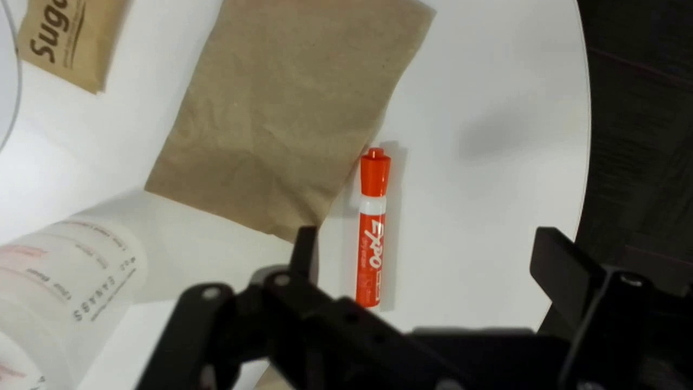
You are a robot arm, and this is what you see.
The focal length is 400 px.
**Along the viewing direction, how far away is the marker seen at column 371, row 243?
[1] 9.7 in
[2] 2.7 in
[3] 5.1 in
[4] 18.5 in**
1

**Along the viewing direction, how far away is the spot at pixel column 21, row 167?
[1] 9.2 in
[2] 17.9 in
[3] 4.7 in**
1

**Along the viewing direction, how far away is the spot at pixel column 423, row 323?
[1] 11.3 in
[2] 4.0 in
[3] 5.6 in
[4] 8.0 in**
1

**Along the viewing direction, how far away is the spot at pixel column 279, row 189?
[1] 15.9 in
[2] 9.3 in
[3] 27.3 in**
2

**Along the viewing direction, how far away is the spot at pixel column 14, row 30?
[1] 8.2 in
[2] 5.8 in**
1

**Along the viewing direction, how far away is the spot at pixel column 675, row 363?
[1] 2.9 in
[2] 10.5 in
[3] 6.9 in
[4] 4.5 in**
4

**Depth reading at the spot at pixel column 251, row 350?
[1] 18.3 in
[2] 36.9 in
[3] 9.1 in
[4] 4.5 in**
4

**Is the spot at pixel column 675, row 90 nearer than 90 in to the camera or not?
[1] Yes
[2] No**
1

